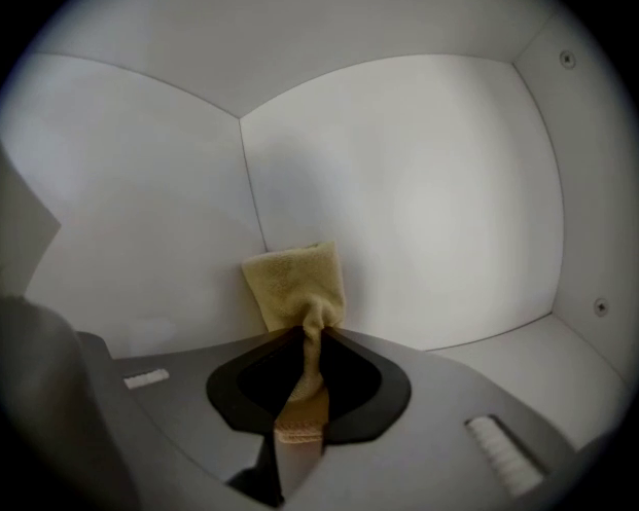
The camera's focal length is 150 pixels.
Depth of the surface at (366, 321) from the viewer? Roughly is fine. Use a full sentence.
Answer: The distance between the lens and the surface at (366, 321) is 12 centimeters.
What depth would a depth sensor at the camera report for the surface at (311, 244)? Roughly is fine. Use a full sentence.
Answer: In camera coordinates, the surface at (311, 244) has a depth of 12 centimeters.
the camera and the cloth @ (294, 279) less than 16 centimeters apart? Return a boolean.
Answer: true
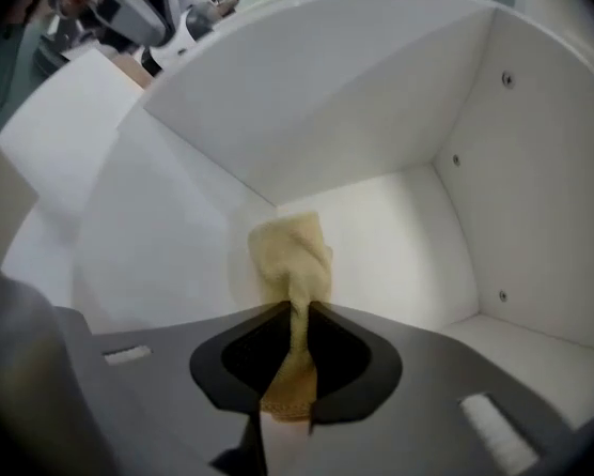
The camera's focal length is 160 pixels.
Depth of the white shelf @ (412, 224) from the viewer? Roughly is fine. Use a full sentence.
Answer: The distance between the lens and the white shelf @ (412, 224) is 21 centimeters.
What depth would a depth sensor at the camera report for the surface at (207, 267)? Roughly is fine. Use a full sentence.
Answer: In camera coordinates, the surface at (207, 267) has a depth of 15 centimeters.
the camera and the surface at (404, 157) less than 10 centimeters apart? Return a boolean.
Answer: false
